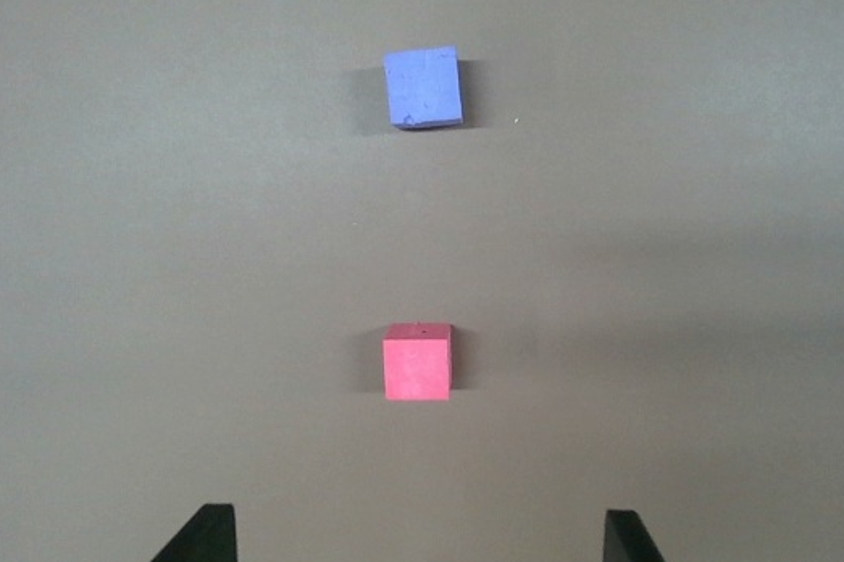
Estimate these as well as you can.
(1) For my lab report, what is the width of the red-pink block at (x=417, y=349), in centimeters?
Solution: 6 centimeters
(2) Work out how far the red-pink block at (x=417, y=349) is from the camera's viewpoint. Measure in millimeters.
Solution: 573 millimeters
